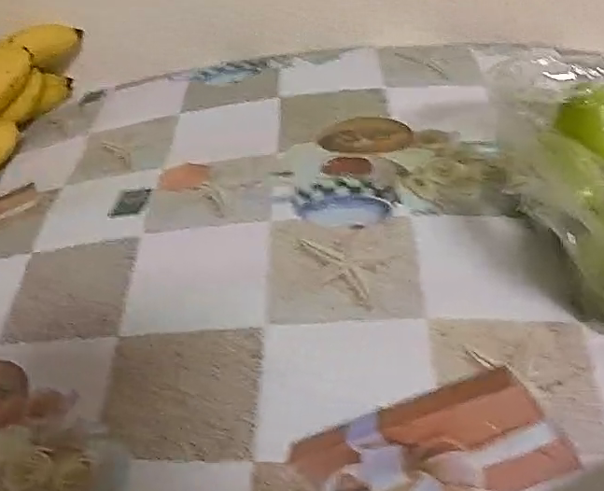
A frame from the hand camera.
Input: depth check: point 109,91 vs point 179,210, which is farther
Output: point 109,91
Input: Can you tell if point 133,76 is more than 60 centimeters away from the camera?
Output: No
Input: Point 109,91 to point 473,45, how far, in centimeters? Just the number.
Output: 27.1
Input: Say how far point 147,477 is from point 179,210. In centimeters, please. Just the number.
Output: 14.6
Input: Seen from the camera, which is farther off, point 147,477 or point 473,45?
Output: point 473,45
Input: point 157,214 vs point 148,292, which is further away
Output: point 157,214
Input: Estimate the distance that separates point 133,76 and point 157,214. In centimeters, please. Just the number.
Output: 18.6
